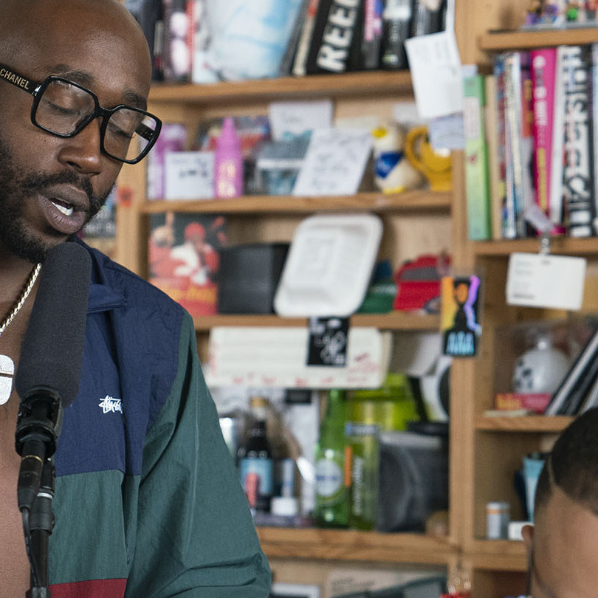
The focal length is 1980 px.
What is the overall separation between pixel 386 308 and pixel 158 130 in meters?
2.06

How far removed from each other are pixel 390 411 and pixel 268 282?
358mm

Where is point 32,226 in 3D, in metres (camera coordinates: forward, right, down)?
(1.92, -0.26, -0.07)

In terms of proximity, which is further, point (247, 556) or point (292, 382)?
point (292, 382)

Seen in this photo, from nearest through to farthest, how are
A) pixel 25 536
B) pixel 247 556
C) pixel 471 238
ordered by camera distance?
pixel 25 536, pixel 247 556, pixel 471 238

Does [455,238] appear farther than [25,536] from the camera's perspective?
Yes

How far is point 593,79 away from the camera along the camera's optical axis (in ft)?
11.7

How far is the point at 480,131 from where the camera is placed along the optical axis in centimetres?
368

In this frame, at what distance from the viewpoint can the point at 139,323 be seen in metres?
2.04

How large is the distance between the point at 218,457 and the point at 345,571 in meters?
1.96

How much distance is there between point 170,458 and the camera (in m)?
2.04

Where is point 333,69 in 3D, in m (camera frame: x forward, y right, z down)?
(3.82, 0.07, -0.44)

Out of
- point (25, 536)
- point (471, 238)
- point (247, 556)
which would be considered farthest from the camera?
point (471, 238)

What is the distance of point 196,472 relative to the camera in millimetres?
2050

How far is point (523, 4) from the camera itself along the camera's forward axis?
3.80 metres

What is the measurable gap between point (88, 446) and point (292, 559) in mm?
2159

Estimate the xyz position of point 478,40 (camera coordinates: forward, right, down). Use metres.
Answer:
(3.68, 0.33, -0.48)

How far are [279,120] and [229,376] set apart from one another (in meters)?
0.55

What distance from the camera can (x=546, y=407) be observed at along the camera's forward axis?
3.62 meters

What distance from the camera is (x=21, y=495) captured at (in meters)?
1.42

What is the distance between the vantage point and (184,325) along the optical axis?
6.92 feet

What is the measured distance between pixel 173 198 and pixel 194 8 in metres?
0.39

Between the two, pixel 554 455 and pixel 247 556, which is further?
pixel 247 556
